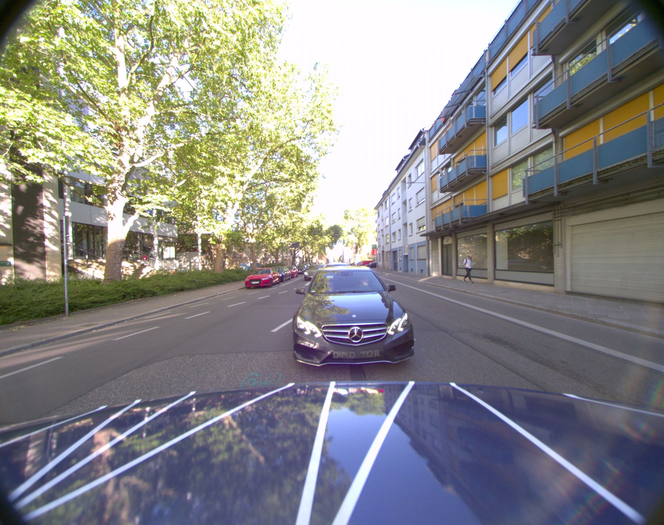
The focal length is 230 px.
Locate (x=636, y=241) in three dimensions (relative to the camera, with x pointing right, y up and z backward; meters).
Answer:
(8.85, 0.70, -6.80)

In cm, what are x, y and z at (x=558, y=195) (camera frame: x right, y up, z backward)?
(724, 223, -750)

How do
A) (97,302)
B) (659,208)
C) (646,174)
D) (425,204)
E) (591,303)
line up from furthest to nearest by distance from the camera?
1. (425,204)
2. (97,302)
3. (591,303)
4. (659,208)
5. (646,174)

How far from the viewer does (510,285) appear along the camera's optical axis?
38.5ft

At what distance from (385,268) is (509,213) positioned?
3097cm

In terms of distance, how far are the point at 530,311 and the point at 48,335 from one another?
1397cm

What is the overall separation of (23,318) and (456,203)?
2110 cm

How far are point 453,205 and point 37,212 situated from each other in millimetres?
25786

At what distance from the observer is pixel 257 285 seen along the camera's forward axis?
15.9m

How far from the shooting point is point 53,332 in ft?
20.9

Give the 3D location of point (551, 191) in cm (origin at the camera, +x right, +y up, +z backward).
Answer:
(732, 247, -784)

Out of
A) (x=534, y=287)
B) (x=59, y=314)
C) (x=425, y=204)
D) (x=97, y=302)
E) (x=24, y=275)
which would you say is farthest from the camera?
(x=425, y=204)

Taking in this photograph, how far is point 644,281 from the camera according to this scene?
663 cm

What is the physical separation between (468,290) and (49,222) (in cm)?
2406

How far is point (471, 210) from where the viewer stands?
13034mm

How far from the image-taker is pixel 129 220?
425 inches

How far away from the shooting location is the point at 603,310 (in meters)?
6.83

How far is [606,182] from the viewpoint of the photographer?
20.6ft

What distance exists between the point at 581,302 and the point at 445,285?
696 centimetres

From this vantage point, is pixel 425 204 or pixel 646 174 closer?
pixel 646 174

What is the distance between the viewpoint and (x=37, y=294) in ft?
25.5

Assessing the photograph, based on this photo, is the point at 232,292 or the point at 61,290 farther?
the point at 232,292

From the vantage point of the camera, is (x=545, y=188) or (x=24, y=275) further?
(x=24, y=275)
